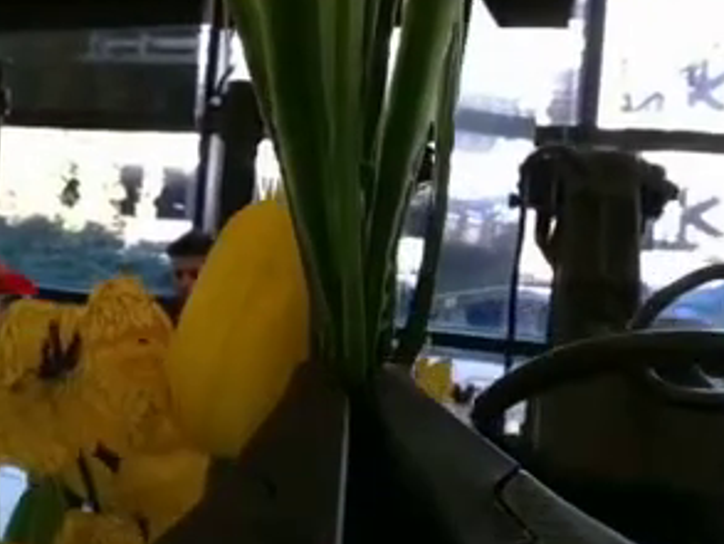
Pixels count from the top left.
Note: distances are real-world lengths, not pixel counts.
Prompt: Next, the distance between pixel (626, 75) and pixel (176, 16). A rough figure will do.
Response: I'd say 1.7 meters.

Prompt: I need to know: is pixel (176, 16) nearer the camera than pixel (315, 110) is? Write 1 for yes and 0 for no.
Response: 0

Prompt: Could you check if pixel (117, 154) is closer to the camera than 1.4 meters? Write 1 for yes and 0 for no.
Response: 0

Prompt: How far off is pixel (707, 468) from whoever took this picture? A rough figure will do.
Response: About 0.3 meters.

